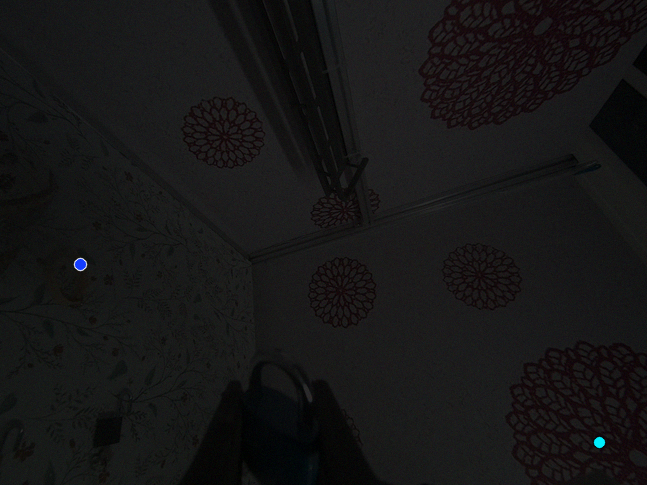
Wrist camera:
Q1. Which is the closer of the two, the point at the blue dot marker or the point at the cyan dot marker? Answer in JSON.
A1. {"result": "point at the blue dot marker"}

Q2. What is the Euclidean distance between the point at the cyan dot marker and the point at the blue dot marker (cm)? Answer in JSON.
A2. {"result_cm": 94.2}

